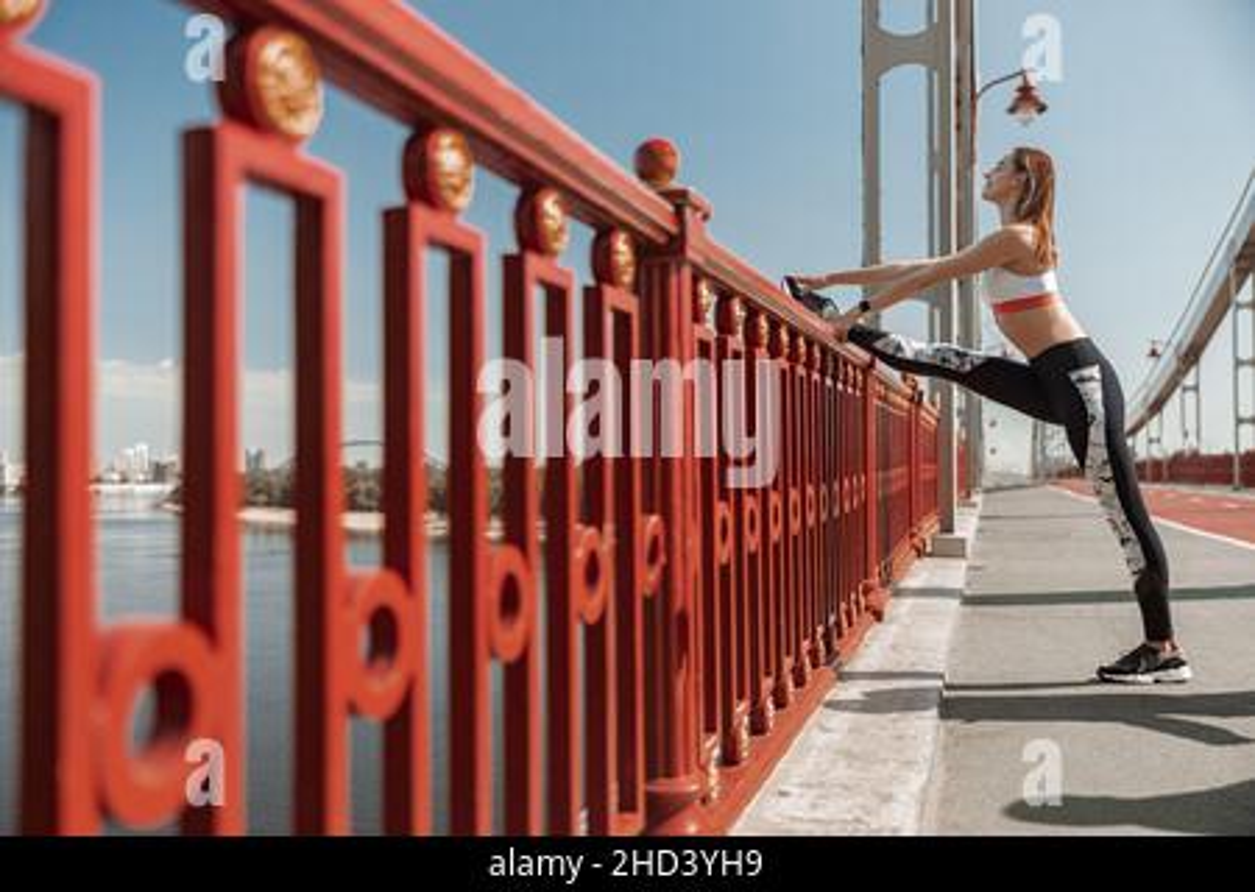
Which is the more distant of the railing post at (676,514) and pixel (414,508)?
railing post at (676,514)
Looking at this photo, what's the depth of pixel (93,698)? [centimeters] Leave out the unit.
265
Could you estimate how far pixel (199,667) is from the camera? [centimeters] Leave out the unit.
274
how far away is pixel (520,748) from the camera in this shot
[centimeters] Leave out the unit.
330
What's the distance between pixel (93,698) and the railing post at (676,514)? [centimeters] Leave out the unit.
144
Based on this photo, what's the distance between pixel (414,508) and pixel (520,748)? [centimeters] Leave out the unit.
52
